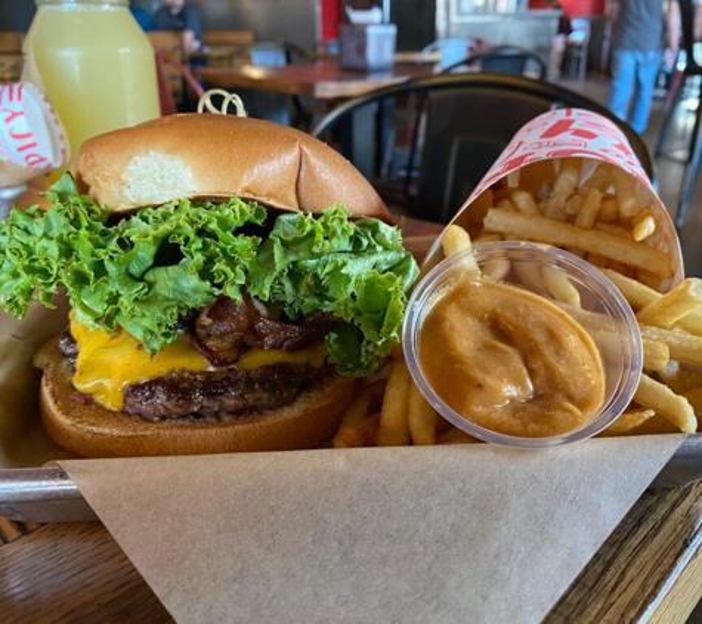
Operator: What size is the melted cheddar cheese slice along its longest edge?
Robot: around 3.4 inches
Operator: How long is the toasted brioche bun near (182,433) in actual size?
Robot: Estimated 4.0 inches.
